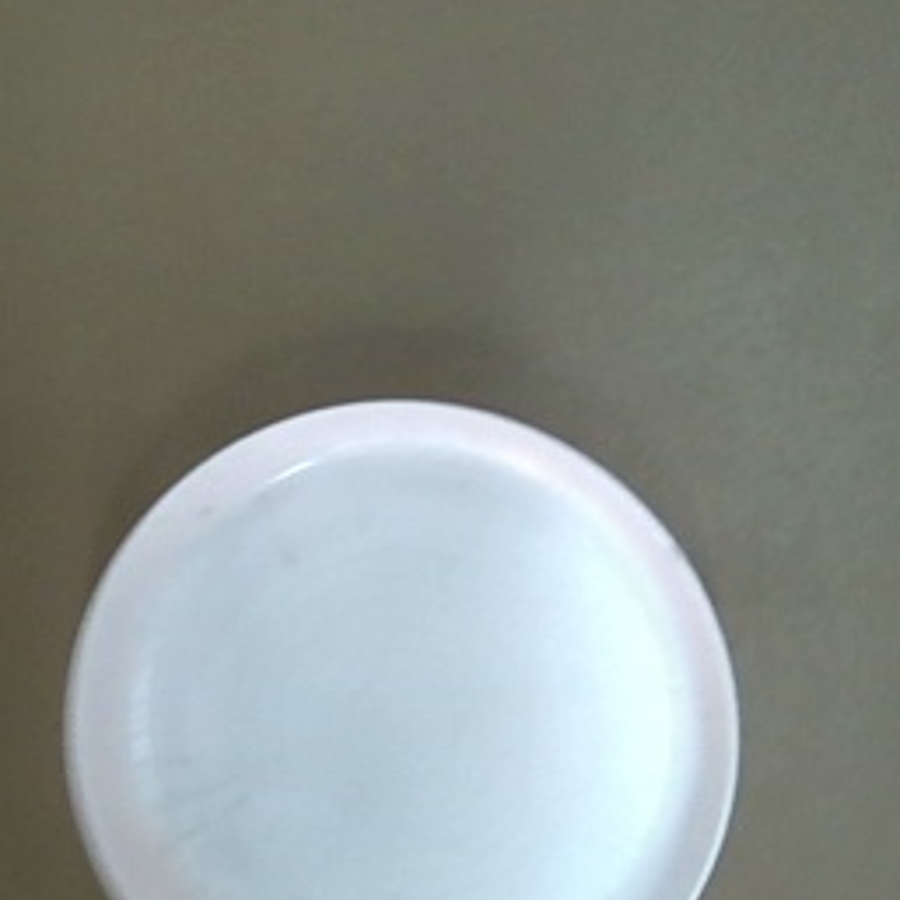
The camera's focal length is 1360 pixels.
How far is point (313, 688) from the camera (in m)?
0.393
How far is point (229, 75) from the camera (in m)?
0.389
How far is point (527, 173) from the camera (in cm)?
38.0
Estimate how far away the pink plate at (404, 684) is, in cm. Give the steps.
Actual size ≈ 18.7 cm
Edge pixels: (68, 700), (733, 700)
Apparent size = 733 - 68 = 665 px
Distance from the camera = focal length · actual size / apparent size = 1360 · 18.7 / 665 = 38.2 cm
